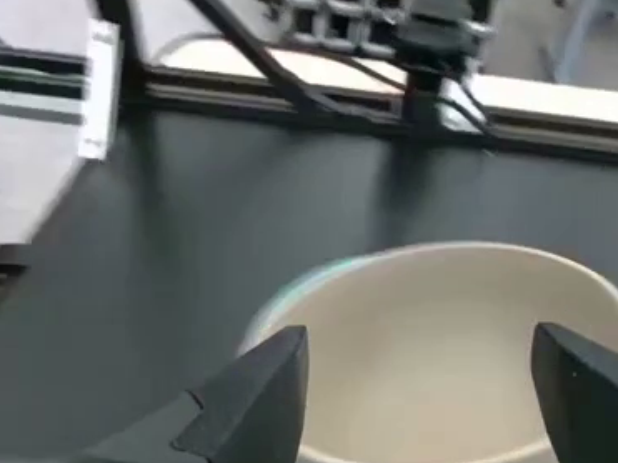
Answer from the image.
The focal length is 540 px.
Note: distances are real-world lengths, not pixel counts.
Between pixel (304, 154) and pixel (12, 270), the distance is 320 millimetres.
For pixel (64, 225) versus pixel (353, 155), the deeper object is pixel (353, 155).
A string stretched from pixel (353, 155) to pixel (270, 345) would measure 569 millimetres.
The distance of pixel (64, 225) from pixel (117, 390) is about 199 millimetres.
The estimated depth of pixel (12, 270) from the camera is 511 millimetres.
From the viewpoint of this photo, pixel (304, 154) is 647 millimetres away.
